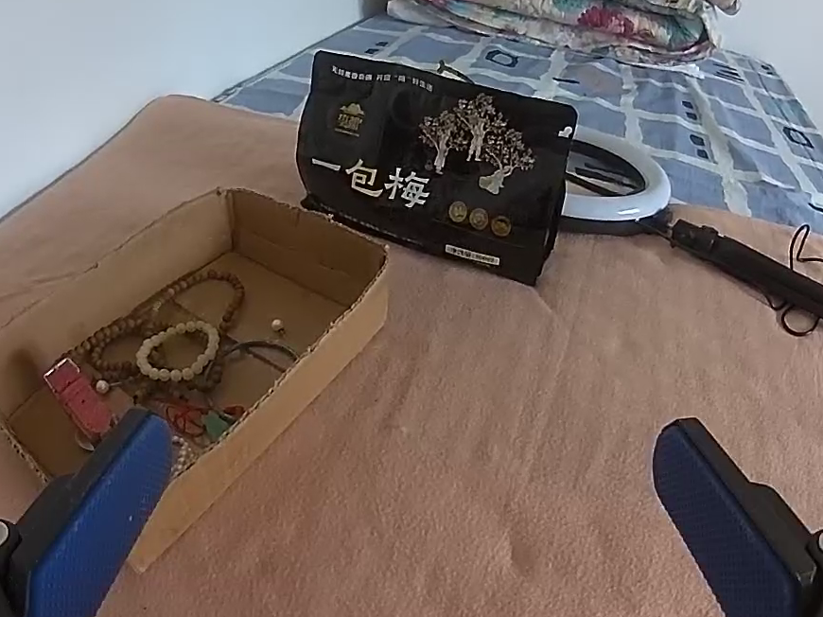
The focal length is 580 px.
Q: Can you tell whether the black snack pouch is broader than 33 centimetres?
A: no
